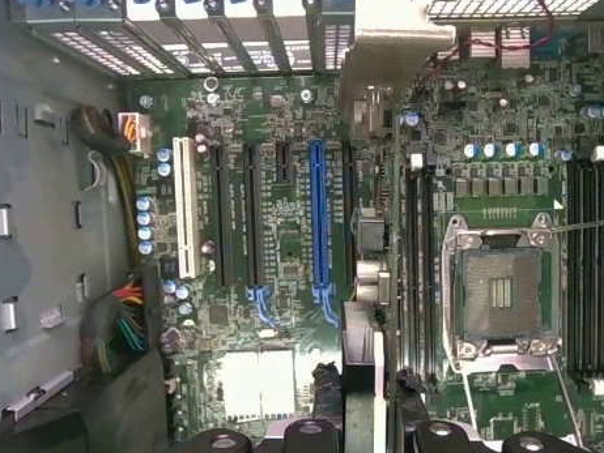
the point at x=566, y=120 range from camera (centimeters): 31.4
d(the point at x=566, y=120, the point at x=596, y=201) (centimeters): 5.5
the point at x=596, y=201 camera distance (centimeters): 31.4
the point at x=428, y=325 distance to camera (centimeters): 32.5
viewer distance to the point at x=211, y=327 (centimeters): 33.4
